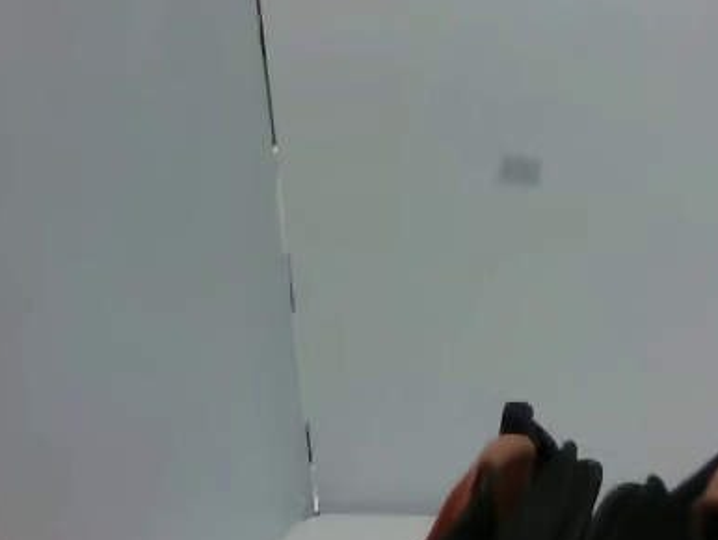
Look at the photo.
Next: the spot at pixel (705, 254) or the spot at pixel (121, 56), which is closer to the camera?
The spot at pixel (121, 56).
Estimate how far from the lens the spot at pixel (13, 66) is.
About 61.9 centimetres.
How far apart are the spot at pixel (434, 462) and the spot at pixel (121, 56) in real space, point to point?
About 41.5 centimetres.
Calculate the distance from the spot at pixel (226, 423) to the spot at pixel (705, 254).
About 36.6 centimetres.
